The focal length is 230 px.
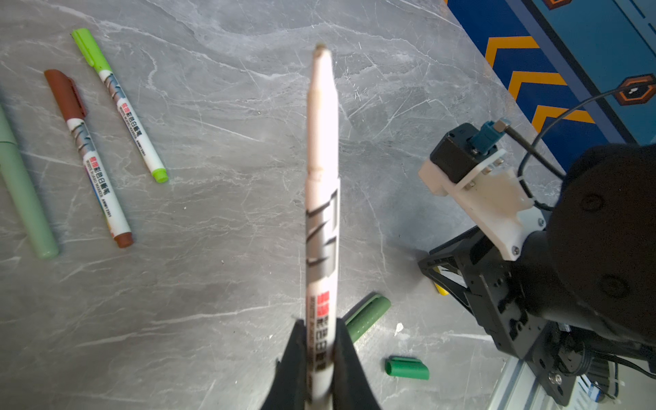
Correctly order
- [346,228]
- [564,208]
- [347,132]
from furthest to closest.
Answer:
1. [347,132]
2. [346,228]
3. [564,208]

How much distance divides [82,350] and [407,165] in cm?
33.2

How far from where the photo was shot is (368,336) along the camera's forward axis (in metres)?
0.218

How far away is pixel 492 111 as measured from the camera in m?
0.404

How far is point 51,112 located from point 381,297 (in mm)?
313

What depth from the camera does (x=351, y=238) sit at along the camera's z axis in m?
0.240

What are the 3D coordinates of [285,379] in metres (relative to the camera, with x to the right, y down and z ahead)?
(-0.009, 0.044, 0.060)

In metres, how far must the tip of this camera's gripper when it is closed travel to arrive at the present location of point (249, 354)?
0.119

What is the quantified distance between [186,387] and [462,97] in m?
0.492

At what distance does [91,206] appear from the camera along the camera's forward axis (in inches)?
6.71

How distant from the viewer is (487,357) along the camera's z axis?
26.0cm

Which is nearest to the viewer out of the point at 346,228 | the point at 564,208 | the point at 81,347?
the point at 564,208

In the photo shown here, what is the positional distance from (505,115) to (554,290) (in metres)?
0.388

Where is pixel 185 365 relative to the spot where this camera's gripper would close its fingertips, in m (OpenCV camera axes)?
(-0.097, 0.060, 0.070)

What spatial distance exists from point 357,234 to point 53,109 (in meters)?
0.275

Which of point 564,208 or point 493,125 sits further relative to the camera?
point 493,125

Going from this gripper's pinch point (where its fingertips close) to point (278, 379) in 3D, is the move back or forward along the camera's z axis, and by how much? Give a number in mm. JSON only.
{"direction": "back", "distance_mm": 35}

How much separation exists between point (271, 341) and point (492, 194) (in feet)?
0.665

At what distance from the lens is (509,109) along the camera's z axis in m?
0.428

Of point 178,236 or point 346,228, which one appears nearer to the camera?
point 178,236

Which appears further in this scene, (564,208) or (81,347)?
(81,347)

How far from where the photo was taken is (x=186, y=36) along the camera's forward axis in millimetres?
235

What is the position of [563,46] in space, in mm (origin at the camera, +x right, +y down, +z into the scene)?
(436, -259, 412)

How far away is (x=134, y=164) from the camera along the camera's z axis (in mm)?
188

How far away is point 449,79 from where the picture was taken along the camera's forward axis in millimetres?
385

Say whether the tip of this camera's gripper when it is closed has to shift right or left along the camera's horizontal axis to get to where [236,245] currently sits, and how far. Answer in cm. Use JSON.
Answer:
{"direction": "left", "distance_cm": 7.3}

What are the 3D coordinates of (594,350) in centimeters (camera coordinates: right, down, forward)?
(34.1, 17.4, 28.6)
